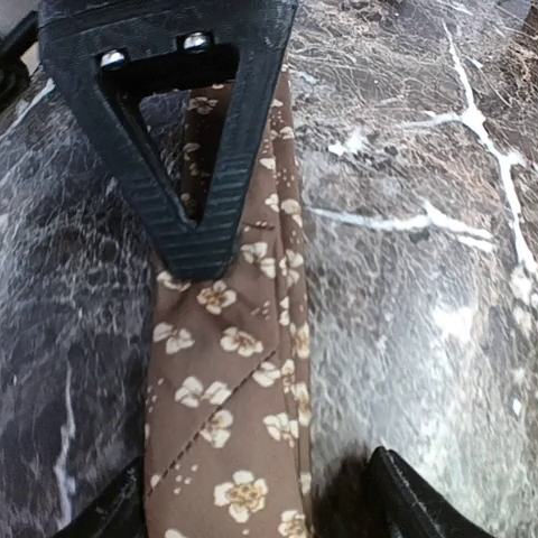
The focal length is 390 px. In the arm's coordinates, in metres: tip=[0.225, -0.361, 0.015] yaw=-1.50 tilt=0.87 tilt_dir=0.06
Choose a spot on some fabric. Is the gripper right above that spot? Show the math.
Fabric: at (228, 475)
Spot straight below the gripper: (266, 474)
Offset right in the image ≈ -0.008 m
Offset up in the image ≈ 0.002 m
Image right, in the arm's axes = (cos(yaw), sin(yaw)) = (cos(-1.50), sin(-1.50)) = (0.071, -0.997)
Image up, in the arm's axes = (-sin(yaw), cos(yaw)) = (0.997, 0.071)
Move = offset right × image right + offset up × image up = -0.008 × (0.071, -0.997) + 0.002 × (0.997, 0.071) = (0.001, 0.008) m
New position = tip + move = (0.225, -0.361) + (0.001, 0.008) = (0.226, -0.353) m
Distance to move = √(0.001² + 0.008²) = 0.008 m
Lined up (within 0.02 m)? 0.008 < 0.02, so yes
